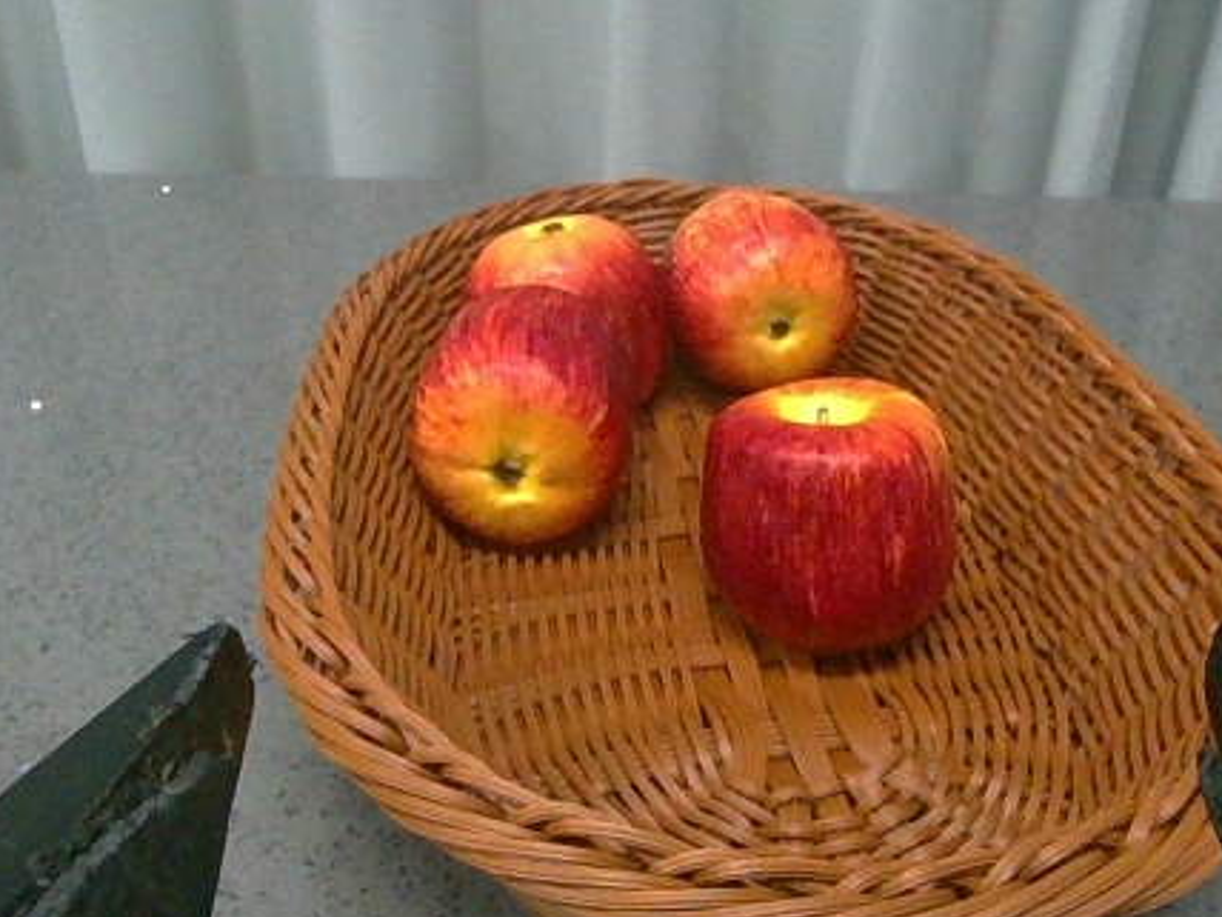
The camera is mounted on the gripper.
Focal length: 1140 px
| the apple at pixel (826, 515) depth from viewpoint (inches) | 11 |
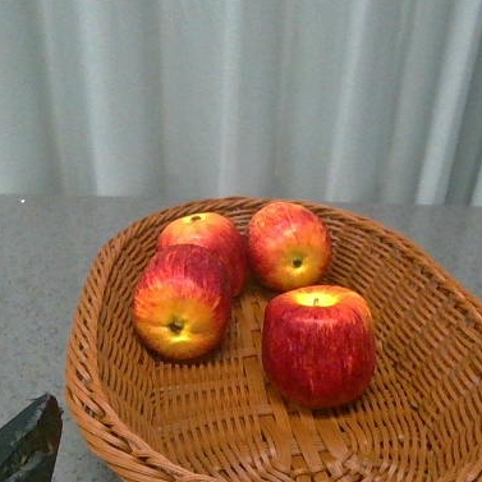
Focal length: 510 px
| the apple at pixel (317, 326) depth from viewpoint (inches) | 11 |
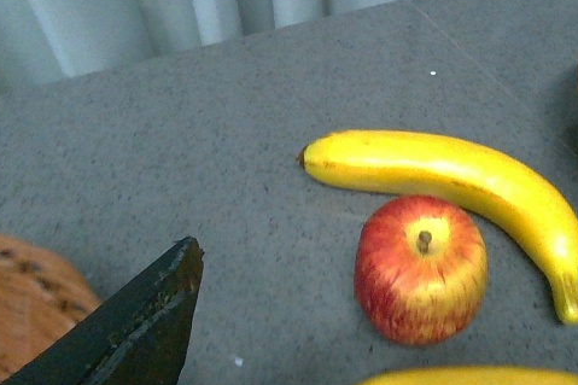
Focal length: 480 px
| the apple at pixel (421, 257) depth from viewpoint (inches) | 9 |
